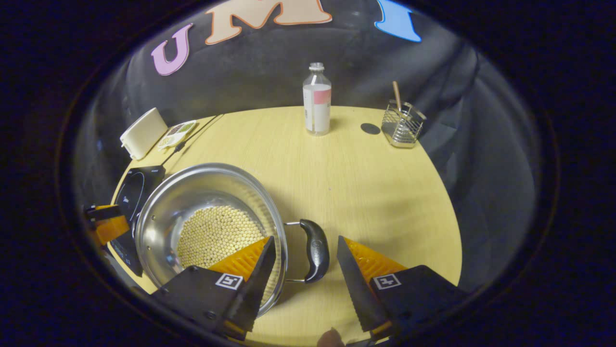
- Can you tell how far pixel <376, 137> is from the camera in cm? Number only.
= 35.3
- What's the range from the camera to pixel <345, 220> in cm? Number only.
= 22.7
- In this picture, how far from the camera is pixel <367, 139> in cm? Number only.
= 34.9
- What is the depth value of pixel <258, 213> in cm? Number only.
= 20.7
